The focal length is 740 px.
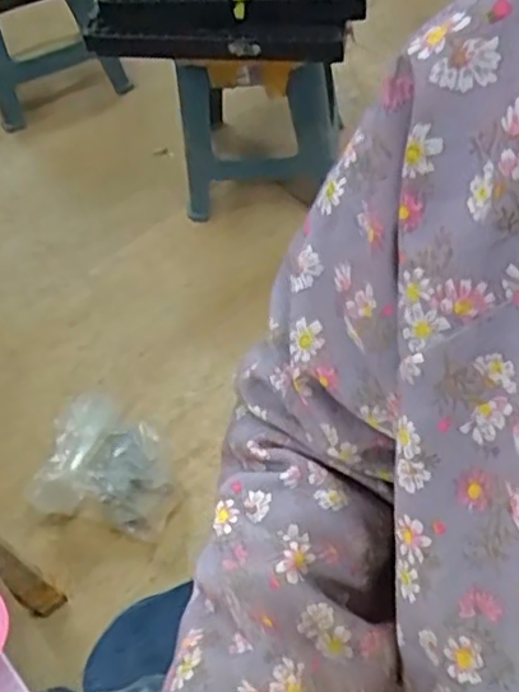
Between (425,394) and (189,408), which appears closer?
(425,394)

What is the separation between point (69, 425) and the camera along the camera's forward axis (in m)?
1.20

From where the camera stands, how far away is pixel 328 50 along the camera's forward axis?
3.923 feet

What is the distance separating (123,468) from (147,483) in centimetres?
4.6

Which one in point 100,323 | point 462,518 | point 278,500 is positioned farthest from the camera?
point 100,323

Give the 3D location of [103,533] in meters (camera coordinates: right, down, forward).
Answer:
(-0.258, 0.314, 1.238)

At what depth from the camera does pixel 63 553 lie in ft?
4.00

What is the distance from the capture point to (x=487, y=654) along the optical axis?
29.5cm

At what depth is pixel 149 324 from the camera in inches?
60.10

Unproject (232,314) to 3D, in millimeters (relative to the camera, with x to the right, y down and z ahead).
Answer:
(-55, -64, 1566)

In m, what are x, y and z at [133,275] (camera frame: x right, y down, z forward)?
(-0.265, -0.145, 1.603)

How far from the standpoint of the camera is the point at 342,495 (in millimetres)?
374

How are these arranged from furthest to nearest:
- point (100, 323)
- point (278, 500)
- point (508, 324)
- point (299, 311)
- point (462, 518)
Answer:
point (100, 323) > point (278, 500) > point (299, 311) > point (462, 518) > point (508, 324)

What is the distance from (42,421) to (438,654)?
122.3 cm

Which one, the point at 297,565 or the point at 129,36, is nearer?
the point at 297,565

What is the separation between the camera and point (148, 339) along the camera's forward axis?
1.51 metres

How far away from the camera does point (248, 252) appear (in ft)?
5.40

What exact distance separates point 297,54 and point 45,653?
3.380ft

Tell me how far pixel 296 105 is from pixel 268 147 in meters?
0.45

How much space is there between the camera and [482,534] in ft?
0.94

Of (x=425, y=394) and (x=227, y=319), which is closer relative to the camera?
(x=425, y=394)

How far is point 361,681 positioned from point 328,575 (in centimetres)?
5.4

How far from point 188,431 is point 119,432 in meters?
0.17
